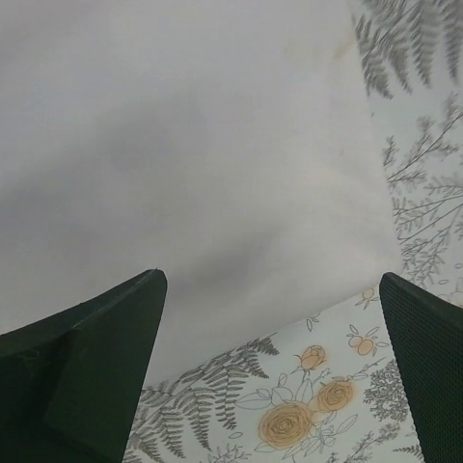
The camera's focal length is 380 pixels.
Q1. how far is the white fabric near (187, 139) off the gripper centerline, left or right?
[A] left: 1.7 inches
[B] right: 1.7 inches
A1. A

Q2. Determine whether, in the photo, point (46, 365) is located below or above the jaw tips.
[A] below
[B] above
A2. A

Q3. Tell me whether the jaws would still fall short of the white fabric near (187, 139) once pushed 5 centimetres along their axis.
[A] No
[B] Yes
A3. B

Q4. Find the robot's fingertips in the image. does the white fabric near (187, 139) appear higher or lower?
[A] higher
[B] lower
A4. A

